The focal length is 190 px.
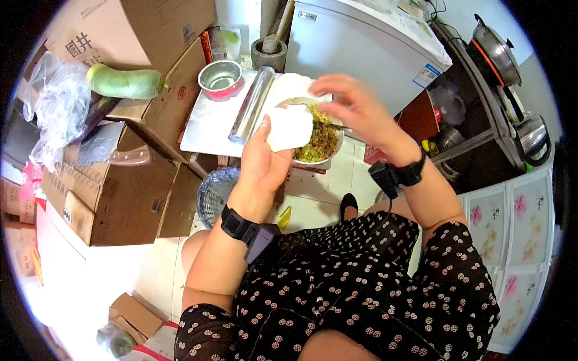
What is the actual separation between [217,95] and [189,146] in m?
0.159

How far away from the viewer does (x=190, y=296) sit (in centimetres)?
22.8

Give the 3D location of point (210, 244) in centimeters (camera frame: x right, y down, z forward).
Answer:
(-12.3, 10.1, 26.3)

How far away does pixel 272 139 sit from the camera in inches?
12.33

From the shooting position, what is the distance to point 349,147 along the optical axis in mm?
1011

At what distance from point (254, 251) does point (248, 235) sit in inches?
1.03

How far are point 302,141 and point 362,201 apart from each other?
0.716m

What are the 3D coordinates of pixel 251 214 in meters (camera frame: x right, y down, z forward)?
(-0.055, 0.050, 0.269)

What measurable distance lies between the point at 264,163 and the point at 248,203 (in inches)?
2.51

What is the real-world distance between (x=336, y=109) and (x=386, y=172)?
0.432ft

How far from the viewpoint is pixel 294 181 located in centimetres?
91.2

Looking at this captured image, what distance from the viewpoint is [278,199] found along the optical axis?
0.885 meters

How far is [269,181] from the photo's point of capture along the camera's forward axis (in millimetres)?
277

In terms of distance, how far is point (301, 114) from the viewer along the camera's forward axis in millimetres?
314

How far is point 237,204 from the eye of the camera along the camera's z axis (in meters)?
0.265

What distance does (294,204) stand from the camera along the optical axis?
34.68 inches

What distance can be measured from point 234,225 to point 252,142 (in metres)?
0.127

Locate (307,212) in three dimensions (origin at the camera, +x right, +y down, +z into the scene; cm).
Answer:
(8.8, 15.2, 87.6)
